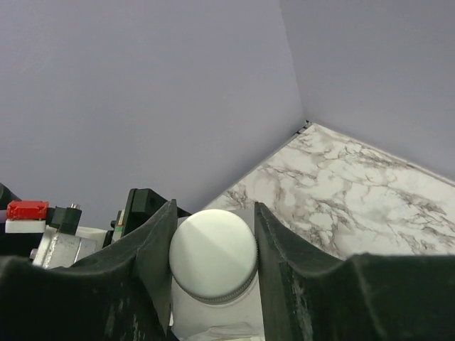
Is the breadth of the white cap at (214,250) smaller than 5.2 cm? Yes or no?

yes

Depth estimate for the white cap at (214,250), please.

I'd estimate 11.8 cm.

